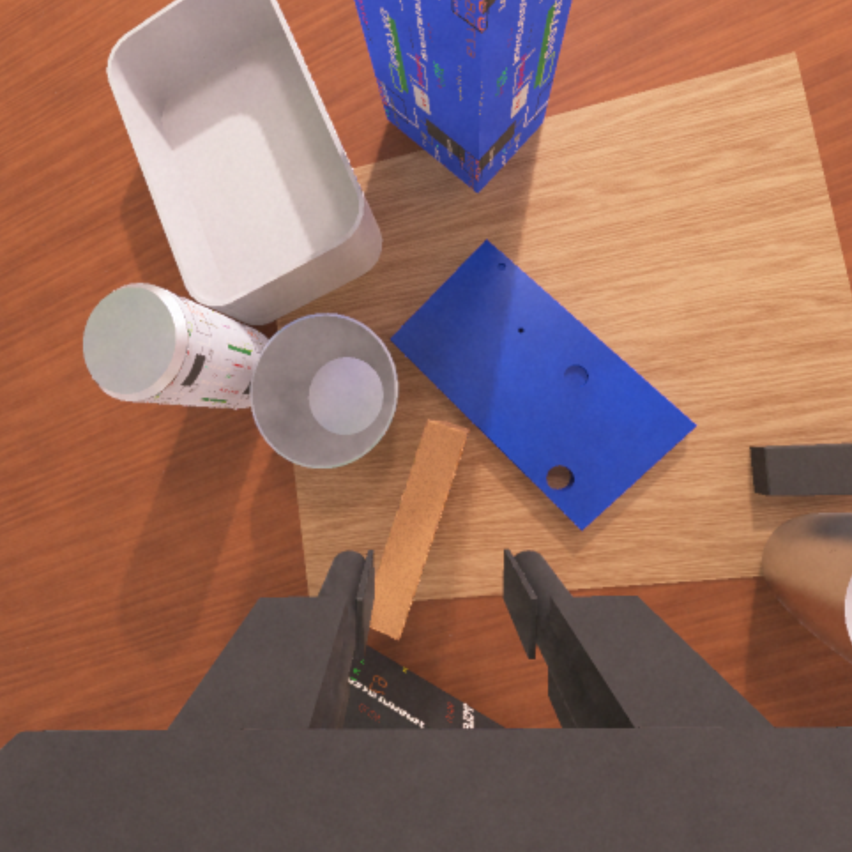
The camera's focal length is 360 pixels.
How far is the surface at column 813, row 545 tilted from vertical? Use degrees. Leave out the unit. 6
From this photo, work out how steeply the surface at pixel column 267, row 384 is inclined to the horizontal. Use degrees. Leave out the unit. 73
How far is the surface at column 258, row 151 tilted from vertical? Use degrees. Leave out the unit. 90
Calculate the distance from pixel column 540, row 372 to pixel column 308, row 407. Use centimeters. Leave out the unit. 19.0
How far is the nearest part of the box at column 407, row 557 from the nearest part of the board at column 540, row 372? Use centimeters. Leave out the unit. 0.6
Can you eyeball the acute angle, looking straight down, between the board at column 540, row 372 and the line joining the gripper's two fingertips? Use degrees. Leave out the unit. 46
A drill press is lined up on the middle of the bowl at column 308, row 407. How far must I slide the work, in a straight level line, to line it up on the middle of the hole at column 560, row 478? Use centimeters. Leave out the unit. 18.1
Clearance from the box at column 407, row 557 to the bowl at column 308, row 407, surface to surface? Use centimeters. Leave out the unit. 3.3
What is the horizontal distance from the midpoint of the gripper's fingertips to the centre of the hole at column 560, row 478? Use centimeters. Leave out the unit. 7.9
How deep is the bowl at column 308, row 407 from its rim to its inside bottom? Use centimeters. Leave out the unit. 4.9
